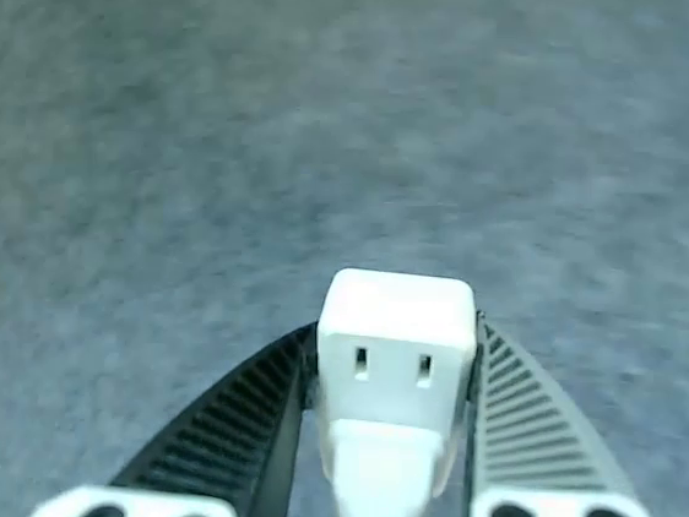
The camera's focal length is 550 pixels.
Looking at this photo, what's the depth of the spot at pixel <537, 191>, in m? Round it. 0.19 m.
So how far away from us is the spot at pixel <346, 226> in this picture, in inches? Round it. 9 in.
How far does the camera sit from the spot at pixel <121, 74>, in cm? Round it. 26 cm.
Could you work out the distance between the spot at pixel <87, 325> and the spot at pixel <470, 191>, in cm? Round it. 20 cm.
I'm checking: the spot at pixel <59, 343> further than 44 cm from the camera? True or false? False.
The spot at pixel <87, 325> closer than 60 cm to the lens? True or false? True.
